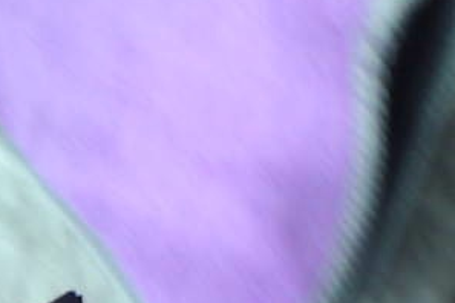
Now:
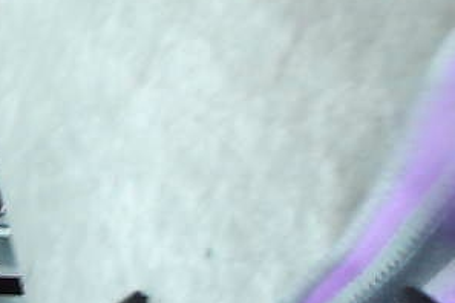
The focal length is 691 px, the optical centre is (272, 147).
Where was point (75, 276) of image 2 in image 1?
out of view
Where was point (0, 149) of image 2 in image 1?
out of view
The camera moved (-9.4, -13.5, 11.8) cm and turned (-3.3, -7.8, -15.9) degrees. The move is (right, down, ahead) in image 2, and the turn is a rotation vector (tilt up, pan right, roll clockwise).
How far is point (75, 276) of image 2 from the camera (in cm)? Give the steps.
Same point in image 1: out of view, so can't triangulate
Estimated depth ~ 36.6 cm
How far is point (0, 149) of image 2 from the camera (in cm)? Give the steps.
Same point in image 1: out of view, so can't triangulate
Estimated depth ~ 52.7 cm
